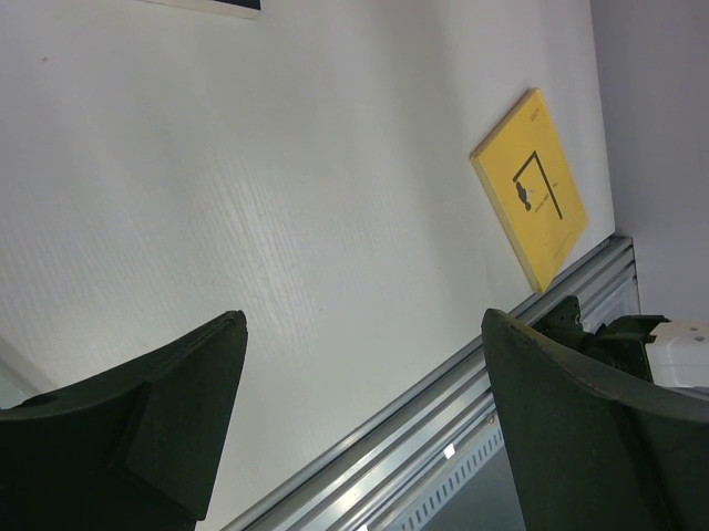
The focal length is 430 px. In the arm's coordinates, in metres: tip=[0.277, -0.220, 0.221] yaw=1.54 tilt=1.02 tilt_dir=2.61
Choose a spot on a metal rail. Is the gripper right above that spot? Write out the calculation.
Metal rail: at (443, 410)
Where the gripper would land: (195, 288)
Offset right in the image: about 0.272 m
Offset up in the image: about -0.154 m
Image right, in the arm's axes = (cos(yaw), sin(yaw)) = (cos(1.54), sin(1.54)) = (0.031, 1.000)
Image up, in the arm's axes = (-sin(yaw), cos(yaw)) = (-1.000, 0.031)
Move = offset right * image right + offset up * image up = 0.272 * (0.031, 1.000) + (-0.154) * (-1.000, 0.031) = (0.162, 0.267) m
Goal = tip + move = (0.277, -0.220) + (0.162, 0.267) = (0.439, 0.047) m
Length of the move = sqrt(0.162^2 + 0.267^2) = 0.312 m
Lined up (within 0.02 m)? 0.312 >= 0.02, so no
